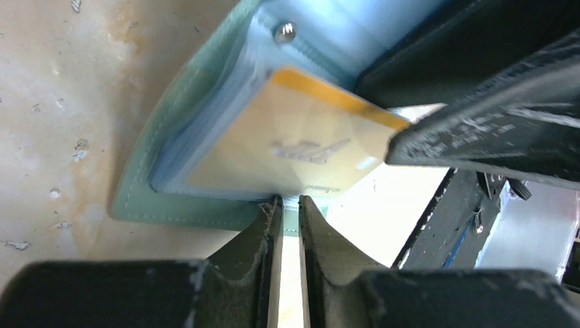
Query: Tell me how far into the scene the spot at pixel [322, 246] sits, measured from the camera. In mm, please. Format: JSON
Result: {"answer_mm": 89}
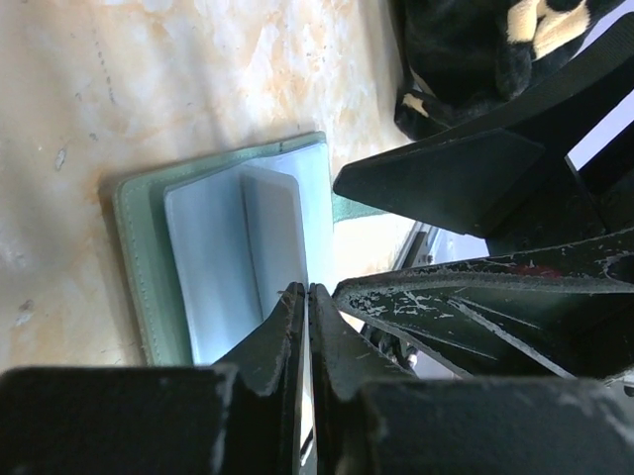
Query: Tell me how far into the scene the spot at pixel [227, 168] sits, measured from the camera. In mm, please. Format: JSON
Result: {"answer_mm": 180}
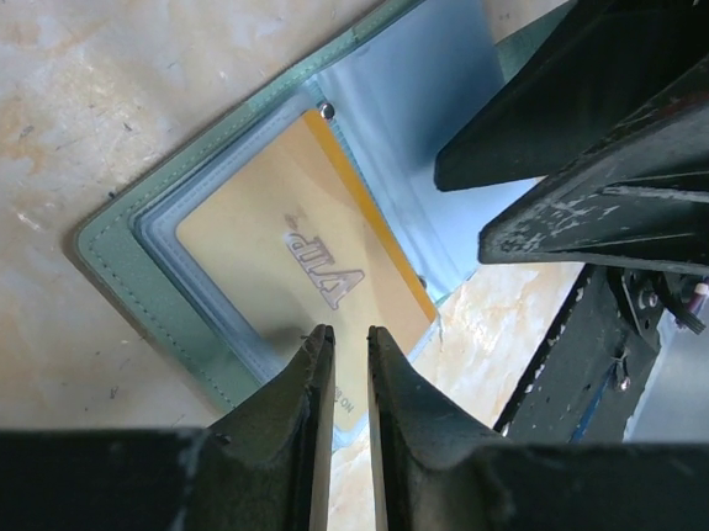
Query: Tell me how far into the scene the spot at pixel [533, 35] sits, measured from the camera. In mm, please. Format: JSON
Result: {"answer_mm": 226}
